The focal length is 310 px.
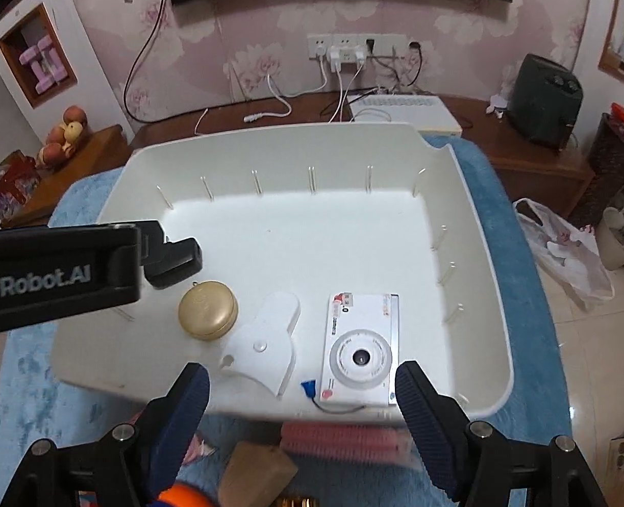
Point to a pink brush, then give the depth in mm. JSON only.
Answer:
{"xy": [345, 439], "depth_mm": 185}

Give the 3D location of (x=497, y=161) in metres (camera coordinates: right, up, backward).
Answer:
(0.569, 0.294, -0.822)

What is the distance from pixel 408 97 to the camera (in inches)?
37.13

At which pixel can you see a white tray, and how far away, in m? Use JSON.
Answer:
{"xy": [477, 239], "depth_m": 0.196}

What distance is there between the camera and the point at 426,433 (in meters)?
0.075

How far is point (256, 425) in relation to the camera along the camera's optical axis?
0.704 ft

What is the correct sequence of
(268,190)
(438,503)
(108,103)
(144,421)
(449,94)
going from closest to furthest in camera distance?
(144,421)
(438,503)
(268,190)
(108,103)
(449,94)

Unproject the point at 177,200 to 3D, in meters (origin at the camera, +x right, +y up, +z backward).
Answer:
(-0.159, 0.065, -0.348)

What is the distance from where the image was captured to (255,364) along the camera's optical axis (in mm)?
224

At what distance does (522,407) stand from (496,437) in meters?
0.201

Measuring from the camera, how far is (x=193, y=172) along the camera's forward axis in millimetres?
319

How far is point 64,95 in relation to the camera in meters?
0.801

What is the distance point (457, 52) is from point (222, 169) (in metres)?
1.065

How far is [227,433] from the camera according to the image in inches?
8.31

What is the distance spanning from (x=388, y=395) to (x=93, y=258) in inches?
7.84

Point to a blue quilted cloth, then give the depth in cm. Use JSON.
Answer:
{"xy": [503, 239], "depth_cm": 28.9}

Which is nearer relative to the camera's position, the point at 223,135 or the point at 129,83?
the point at 223,135

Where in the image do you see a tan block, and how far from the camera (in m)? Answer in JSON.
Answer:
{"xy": [255, 480], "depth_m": 0.160}

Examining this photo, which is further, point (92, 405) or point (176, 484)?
point (92, 405)

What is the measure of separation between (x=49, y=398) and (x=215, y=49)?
3.592 feet

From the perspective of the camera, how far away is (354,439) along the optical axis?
7.26 inches
